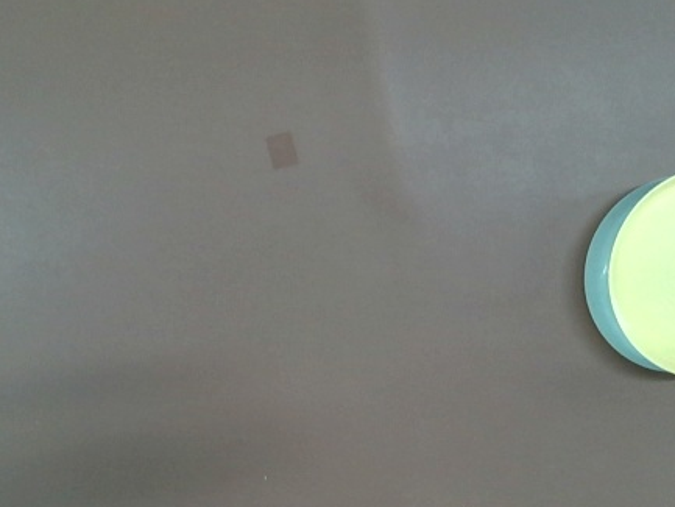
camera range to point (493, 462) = 56.2 cm
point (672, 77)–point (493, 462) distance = 38.6 cm
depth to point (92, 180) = 54.5 cm
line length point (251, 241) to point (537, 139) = 27.3 cm
